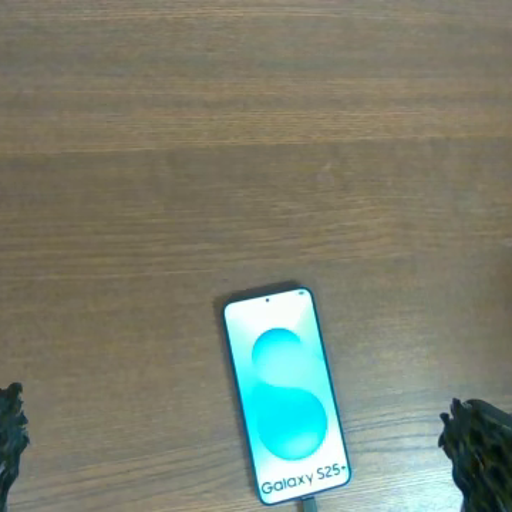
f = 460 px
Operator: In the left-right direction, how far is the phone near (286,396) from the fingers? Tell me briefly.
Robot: Approximately 1.3in right.
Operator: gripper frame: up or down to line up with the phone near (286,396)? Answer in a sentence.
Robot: Move down.
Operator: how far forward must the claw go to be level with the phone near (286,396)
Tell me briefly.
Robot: Close to 8.1in.
